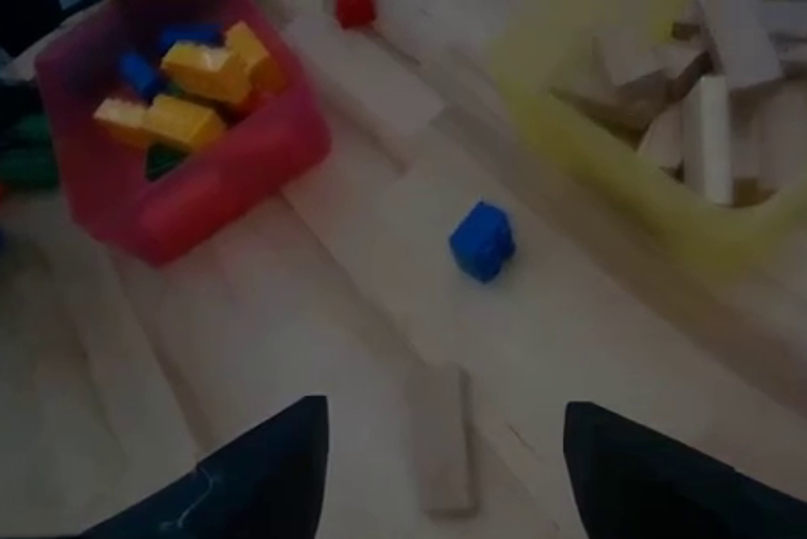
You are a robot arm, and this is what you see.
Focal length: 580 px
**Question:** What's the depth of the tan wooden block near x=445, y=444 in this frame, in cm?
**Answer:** Approx. 29.2 cm.

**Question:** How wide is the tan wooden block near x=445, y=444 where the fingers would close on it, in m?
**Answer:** Approx. 0.030 m.

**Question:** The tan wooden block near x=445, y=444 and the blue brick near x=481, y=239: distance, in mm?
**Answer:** Approx. 112 mm.

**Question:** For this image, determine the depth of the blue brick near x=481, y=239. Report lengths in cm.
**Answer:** Approx. 31.5 cm.

